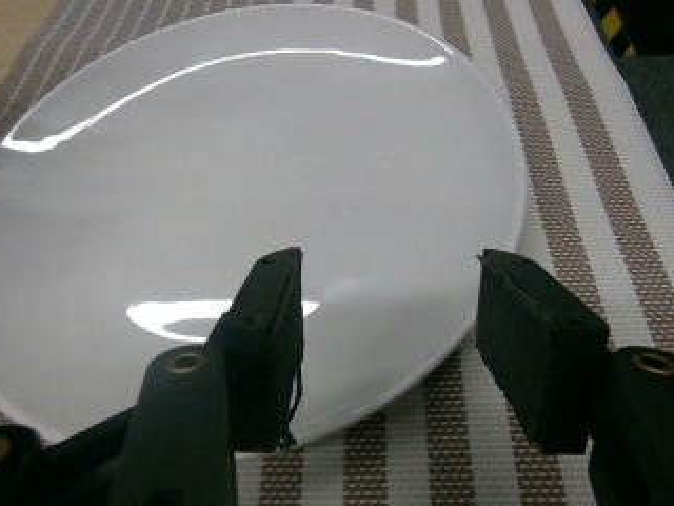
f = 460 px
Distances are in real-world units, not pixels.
<question>Can you estimate how far pixel 279,226 is from pixel 165,74? Round it.</question>
<answer>My estimate is 11 centimetres.</answer>
<question>i need the depth for pixel 428,146
Round it.</question>
<answer>It's about 18 centimetres away.</answer>
<question>Which one's nearer, pixel 279,226 or pixel 165,74?</question>
<answer>Pixel 279,226 is in front.</answer>
<question>what depth is pixel 434,235 at
Round it.</question>
<answer>Depth: 15 centimetres.</answer>
<question>How far are pixel 428,146 and pixel 390,336 from each other? Round it.</question>
<answer>Approximately 8 centimetres.</answer>
<question>Tell me the distance from the viewpoint to pixel 127,306. Round it.</question>
<answer>It's about 16 centimetres away.</answer>
<question>How far back from the lens is pixel 611,266? Round it.</question>
<answer>Approximately 15 centimetres.</answer>
<question>How long would a straight line from pixel 611,266 to pixel 434,235 be? Round it.</question>
<answer>6 centimetres</answer>
